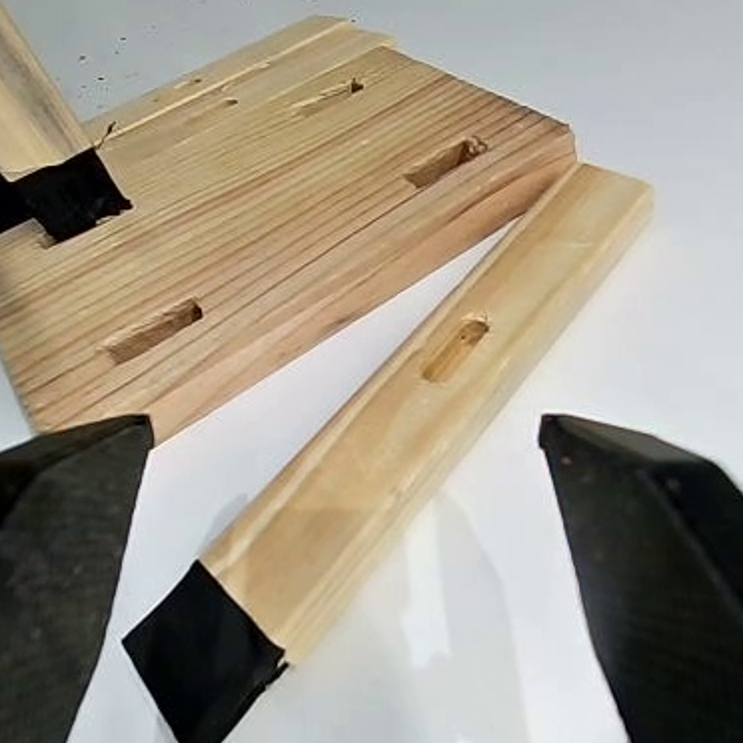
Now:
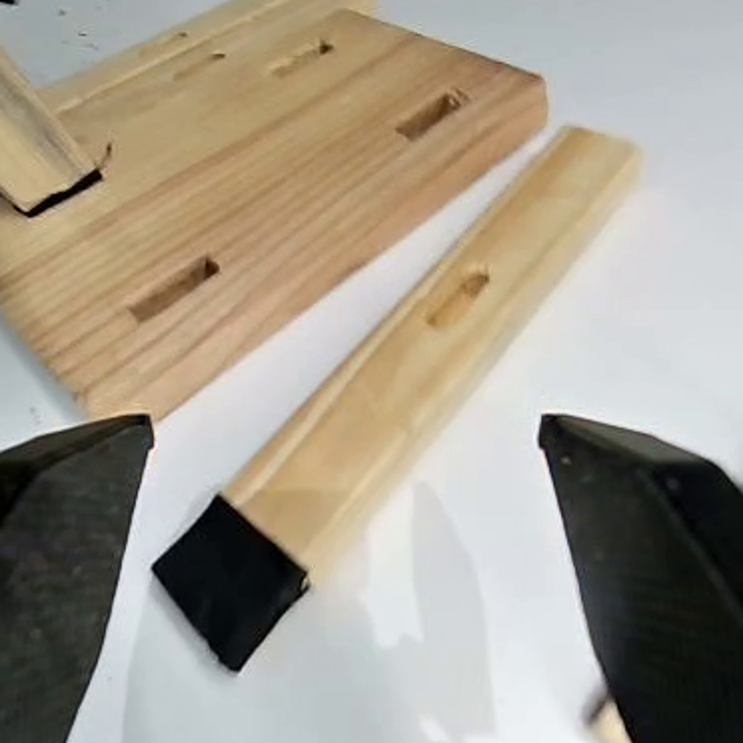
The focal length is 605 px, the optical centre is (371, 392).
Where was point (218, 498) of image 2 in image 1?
[197, 564]
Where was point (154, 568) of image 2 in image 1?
[126, 642]
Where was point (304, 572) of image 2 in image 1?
[281, 650]
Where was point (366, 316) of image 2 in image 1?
[363, 366]
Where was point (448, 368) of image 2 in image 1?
[442, 426]
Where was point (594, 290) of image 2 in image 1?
[601, 339]
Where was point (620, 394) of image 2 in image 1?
hidden
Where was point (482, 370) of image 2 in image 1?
[479, 426]
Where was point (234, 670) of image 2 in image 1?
out of view
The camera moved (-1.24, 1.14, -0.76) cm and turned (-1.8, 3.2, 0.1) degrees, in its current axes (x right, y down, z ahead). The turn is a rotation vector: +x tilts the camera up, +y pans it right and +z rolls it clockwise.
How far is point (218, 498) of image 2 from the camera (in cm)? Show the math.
Match in image 1: (197, 564)
Lens distortion: small
Without the rotation = (197, 564) rotated by (1.8, -3.2, -0.1) degrees = (162, 547)
Shift in x = 162 - 218 = -56 px
Pixels from centre = 162 - 371 = -209 px
Depth = (focal length * move right - pixels from centre * move ahead) / shift = (605 * (-1.24) - (-209) * (-0.76)) / (-56) = (-750.2 - 158.84) / (-56) = -909.04 / (-56) = 16.2 cm
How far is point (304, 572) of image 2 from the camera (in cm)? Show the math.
Match in image 1: (281, 650)
Lens distortion: small
Without the rotation = (281, 650) rotated by (1.8, -3.2, -0.1) degrees = (248, 630)
Shift in y = 630 - 572 = 58 px
Pixels from centre = 630 - 392 = 238 px
Depth = (focal length * move down - pixels from centre * move ahead) / shift = (605 * 1.14 - 238 * (-0.76)) / 58 = (689.7 - (-180.88)) / 58 = 870.58 / 58 = 15.0 cm
